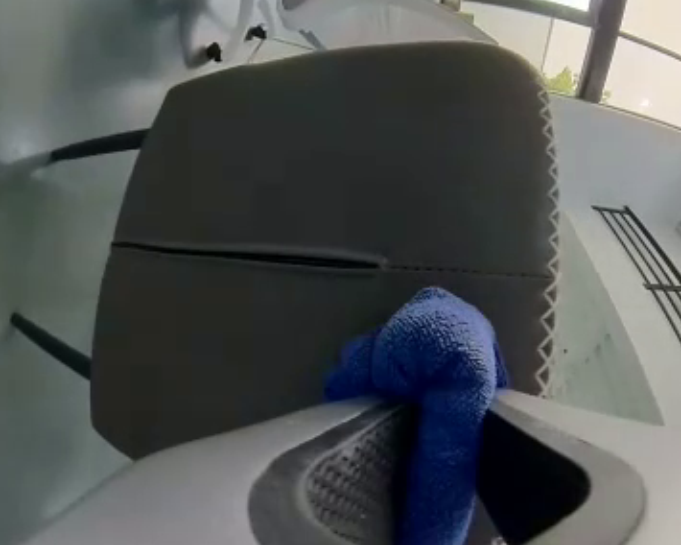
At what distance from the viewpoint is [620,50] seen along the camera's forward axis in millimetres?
1706

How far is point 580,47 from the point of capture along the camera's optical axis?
1946 mm

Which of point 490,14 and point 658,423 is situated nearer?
point 658,423

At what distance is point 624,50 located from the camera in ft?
5.515

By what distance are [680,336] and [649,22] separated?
3580 mm

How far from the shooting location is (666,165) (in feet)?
6.646

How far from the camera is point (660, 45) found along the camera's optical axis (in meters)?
1.387

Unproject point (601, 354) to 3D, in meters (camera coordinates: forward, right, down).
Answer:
(1.982, 2.381, 0.862)

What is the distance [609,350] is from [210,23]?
3.439 meters

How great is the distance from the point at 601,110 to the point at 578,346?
2.757m

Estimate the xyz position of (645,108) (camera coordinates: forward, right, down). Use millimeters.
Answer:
(1929, 3606, -2064)

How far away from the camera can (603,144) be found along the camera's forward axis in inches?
91.27

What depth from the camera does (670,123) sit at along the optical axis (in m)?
1.843

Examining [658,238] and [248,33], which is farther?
[658,238]

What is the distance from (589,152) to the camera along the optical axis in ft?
8.046

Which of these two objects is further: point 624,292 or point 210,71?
point 624,292

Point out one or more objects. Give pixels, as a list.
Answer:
- cloth (434, 394)

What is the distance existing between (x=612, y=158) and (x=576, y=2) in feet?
6.431
